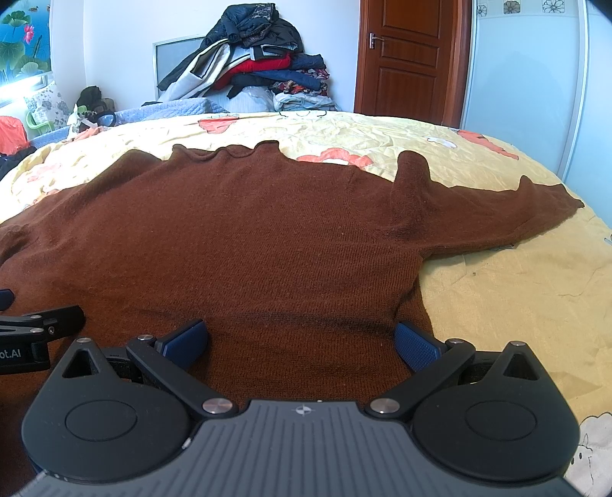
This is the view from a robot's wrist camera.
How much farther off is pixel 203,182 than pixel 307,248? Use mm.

102 mm

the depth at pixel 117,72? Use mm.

1823 mm

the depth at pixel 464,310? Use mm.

161 mm

